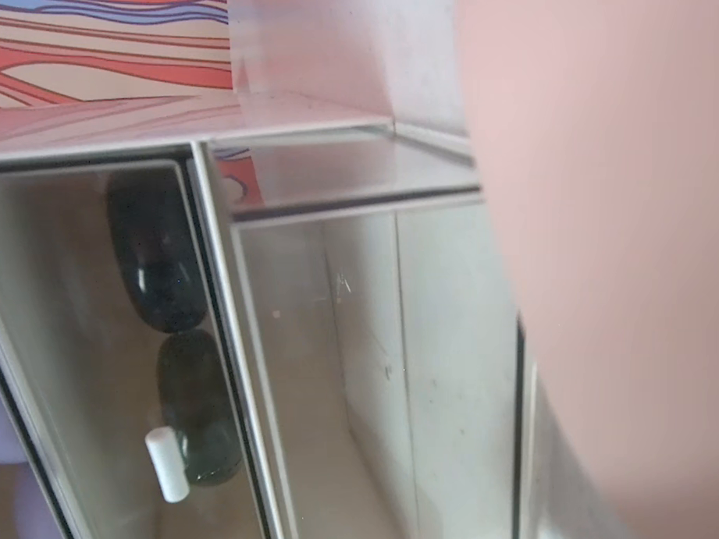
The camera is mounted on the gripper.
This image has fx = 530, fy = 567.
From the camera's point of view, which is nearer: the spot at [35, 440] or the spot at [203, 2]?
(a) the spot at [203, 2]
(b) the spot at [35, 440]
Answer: (b)
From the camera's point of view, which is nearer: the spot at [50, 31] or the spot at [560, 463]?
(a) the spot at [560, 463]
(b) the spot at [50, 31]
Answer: (a)
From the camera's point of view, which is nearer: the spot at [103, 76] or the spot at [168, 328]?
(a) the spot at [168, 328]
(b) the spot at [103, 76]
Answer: (a)
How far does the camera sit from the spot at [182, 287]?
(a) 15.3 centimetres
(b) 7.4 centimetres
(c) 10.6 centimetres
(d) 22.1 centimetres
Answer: (a)
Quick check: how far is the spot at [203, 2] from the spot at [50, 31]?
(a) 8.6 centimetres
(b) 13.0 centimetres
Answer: (b)
